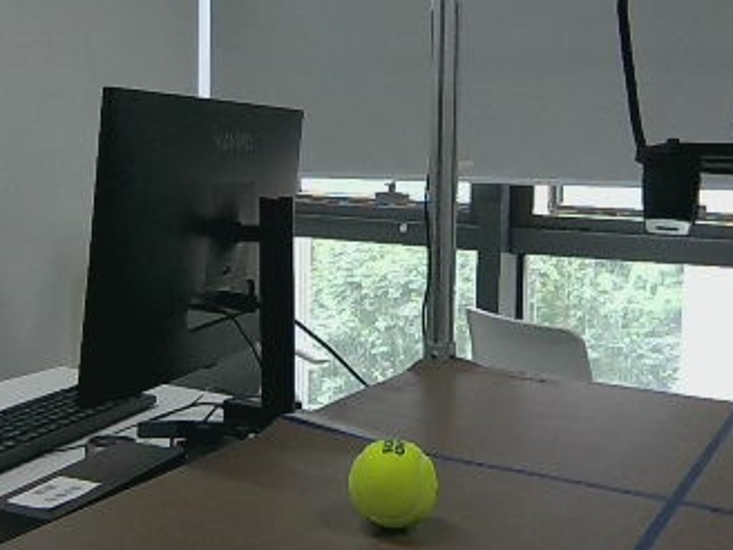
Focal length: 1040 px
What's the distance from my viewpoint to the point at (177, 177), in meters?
1.116 m.
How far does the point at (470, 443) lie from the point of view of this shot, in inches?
41.4 in.
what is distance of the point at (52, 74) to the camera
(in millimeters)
2433 mm.
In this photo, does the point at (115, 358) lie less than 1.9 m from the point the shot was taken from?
Yes.
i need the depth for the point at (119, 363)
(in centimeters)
105.1 cm.
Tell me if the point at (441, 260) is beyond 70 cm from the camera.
Yes.
